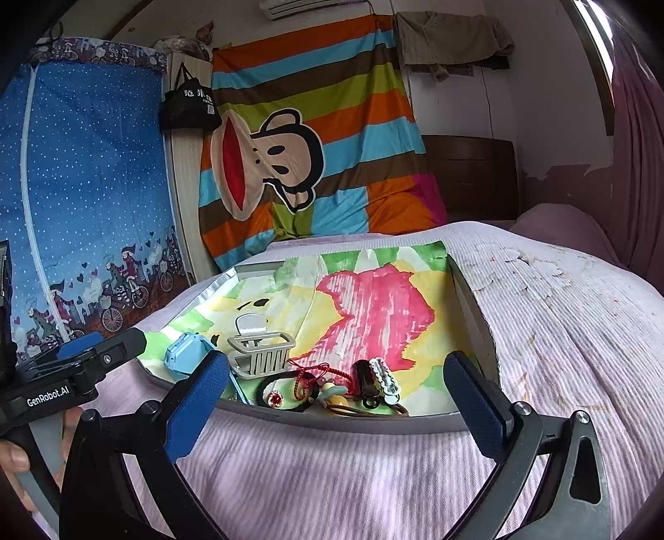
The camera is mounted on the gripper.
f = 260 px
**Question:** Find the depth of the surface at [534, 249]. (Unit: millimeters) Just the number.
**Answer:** 319

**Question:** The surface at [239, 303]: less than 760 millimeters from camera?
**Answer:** Yes.

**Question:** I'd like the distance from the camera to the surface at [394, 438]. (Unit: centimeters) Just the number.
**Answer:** 14.7

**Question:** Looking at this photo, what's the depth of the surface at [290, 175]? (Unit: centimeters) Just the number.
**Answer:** 133.2

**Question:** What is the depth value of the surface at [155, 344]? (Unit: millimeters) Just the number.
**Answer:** 245

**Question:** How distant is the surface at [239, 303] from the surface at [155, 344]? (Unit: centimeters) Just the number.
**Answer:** 14.4

